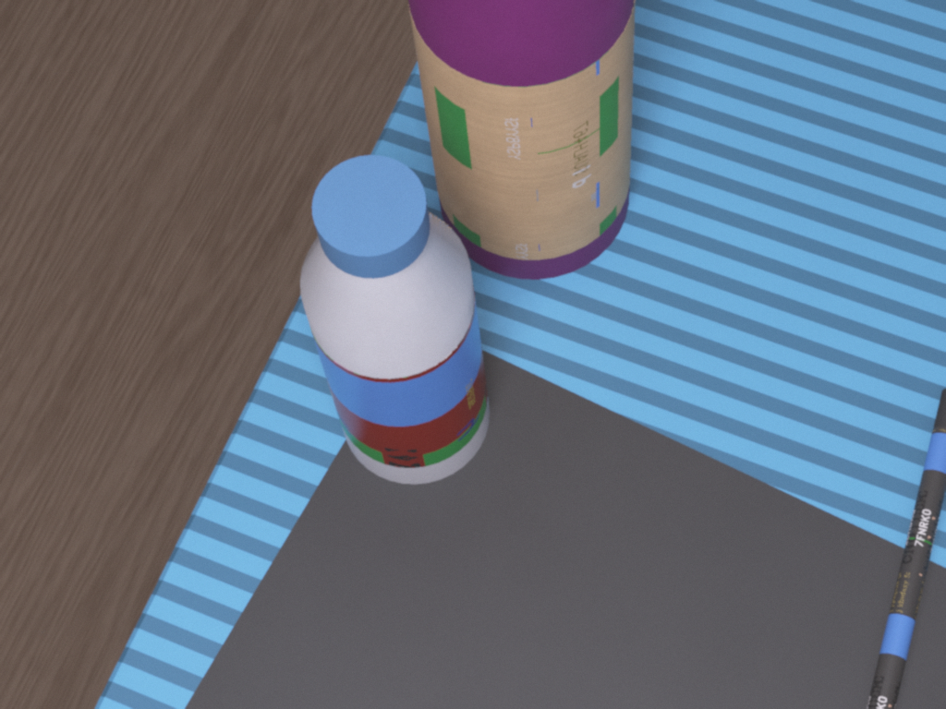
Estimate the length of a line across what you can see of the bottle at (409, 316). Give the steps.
True span ≈ 4.7 cm
Endpoints: (311, 332), (476, 306)
Span in pixels = sqrt((476 - 311)^2 + (332 - 306)^2) = 167 px
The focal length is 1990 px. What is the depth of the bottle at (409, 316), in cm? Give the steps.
Depth = focal length * true span / span in pixels = 1990 * 4.7 / 167 = 56.0 cm
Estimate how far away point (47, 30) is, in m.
1.824
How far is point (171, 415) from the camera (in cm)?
166.1
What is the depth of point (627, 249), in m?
0.674
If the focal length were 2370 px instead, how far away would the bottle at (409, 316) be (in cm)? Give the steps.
Depth = focal length * true span / span in pixels = 2370 * 4.7 / 167 = 66.7 cm
